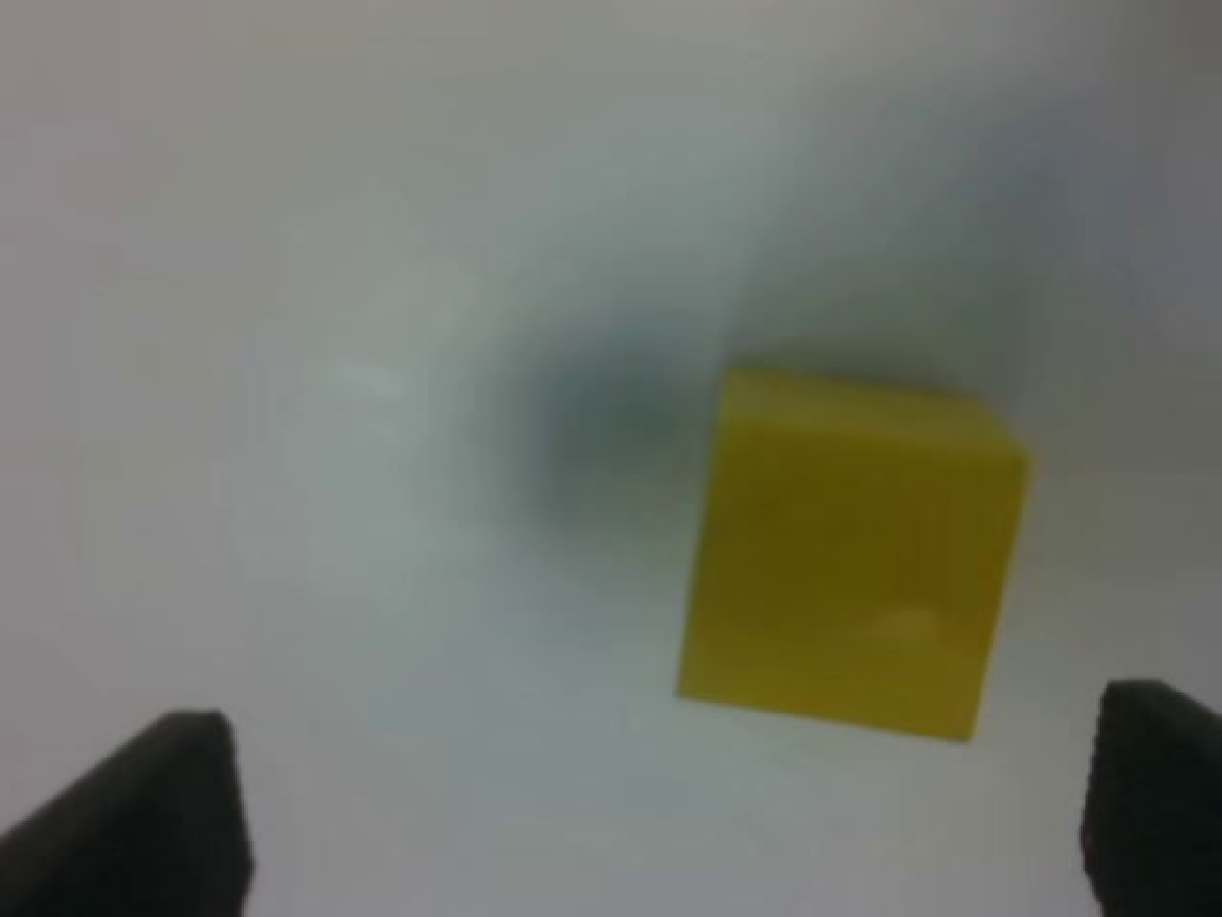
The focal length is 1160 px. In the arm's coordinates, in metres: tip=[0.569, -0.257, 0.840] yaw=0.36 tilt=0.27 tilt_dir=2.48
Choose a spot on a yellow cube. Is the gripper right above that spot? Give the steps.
Yellow cube: at (848, 556)
Where the gripper would land: (675, 590)
Gap right in the picture ~ 0.022 m
Gap up in the picture ~ 0.014 m
Picture right, in the arm's axes = (cos(yaw), sin(yaw)) = (cos(0.36), sin(0.36)) = (0.936, 0.352)
Picture up, in the arm's axes = (-sin(yaw), cos(yaw)) = (-0.352, 0.936)
Move = gap right * picture right + gap up * picture up = 0.022 * (0.936, 0.352) + 0.014 * (-0.352, 0.936) = (0.016, 0.021) m
New position = tip + move = (0.569, -0.257) + (0.016, 0.021) = (0.585, -0.236) m
Distance to move = sqrt(0.016**2 + 0.021**2) = 0.026 m
Lined up (within 0.02 m)? 0.026 >= 0.02, so no
